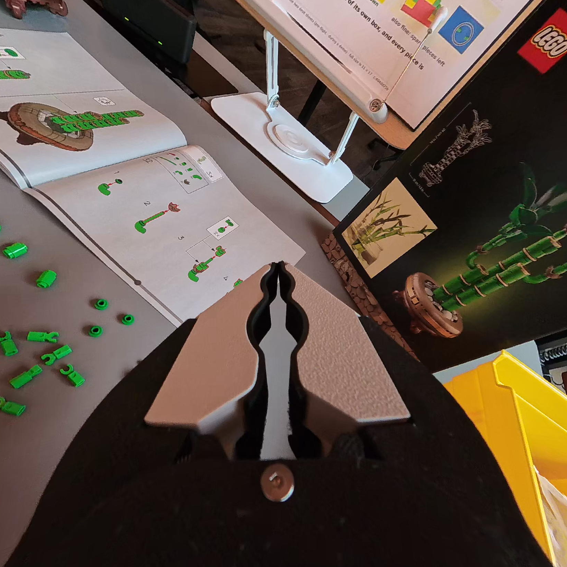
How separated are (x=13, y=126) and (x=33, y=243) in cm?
11.5

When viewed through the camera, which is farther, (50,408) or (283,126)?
(283,126)

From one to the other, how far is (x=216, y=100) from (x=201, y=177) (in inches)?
7.38

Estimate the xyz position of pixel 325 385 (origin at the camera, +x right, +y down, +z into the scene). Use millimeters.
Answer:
(11, 27, 72)

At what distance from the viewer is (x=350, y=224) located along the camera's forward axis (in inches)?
12.52

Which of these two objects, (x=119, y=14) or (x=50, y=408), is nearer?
(x=50, y=408)

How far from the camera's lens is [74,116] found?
0.271 m

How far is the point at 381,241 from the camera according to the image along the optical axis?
11.49 inches

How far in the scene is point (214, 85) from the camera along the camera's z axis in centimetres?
44.4

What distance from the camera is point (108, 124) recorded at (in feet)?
0.927

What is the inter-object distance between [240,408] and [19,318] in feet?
0.609

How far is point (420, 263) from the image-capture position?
267 millimetres

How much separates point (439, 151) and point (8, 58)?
0.417 m

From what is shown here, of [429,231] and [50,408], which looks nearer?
[50,408]

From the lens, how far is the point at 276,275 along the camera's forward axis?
0.424 feet

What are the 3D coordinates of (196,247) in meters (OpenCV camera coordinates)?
(-0.082, -0.034, 0.265)

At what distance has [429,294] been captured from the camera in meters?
0.267

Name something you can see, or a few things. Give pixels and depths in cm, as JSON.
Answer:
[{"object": "open instruction booklet", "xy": [152, 209], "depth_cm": 25.9}, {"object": "white stand", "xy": [295, 145], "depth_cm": 44.0}, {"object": "black set box", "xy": [488, 227], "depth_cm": 22.4}]
